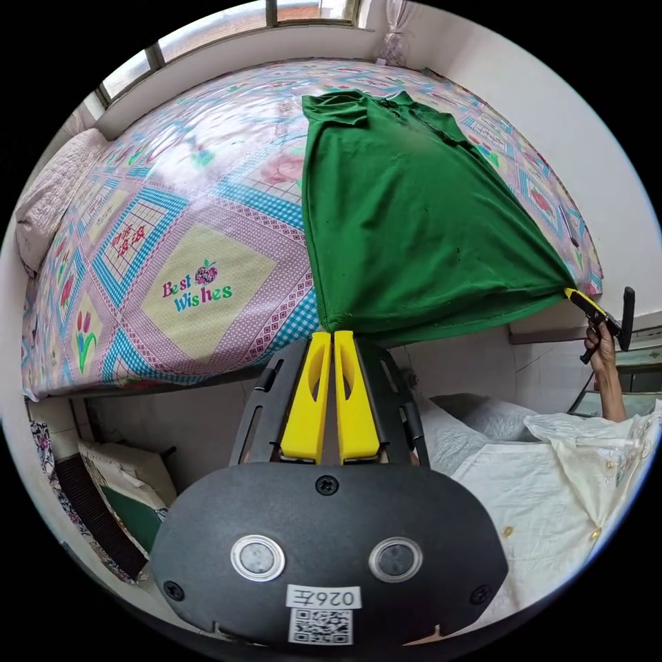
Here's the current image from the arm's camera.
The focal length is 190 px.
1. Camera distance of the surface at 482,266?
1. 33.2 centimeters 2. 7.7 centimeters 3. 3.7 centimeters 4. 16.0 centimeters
1.
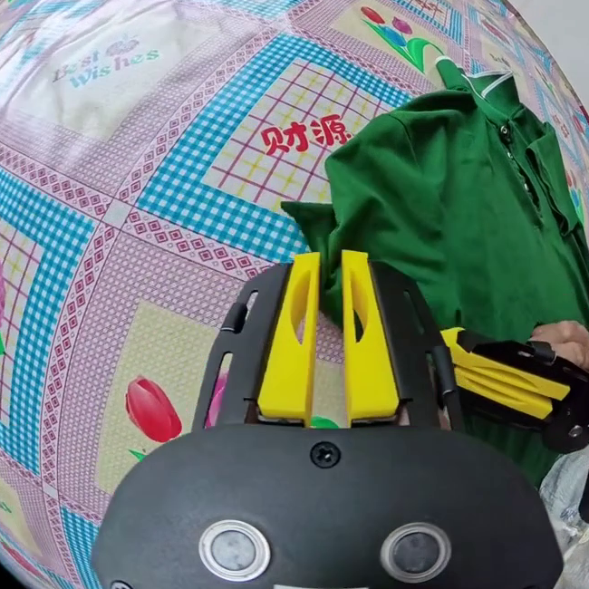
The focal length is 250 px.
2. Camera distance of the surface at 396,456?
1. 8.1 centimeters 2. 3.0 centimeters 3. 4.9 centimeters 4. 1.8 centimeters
3.
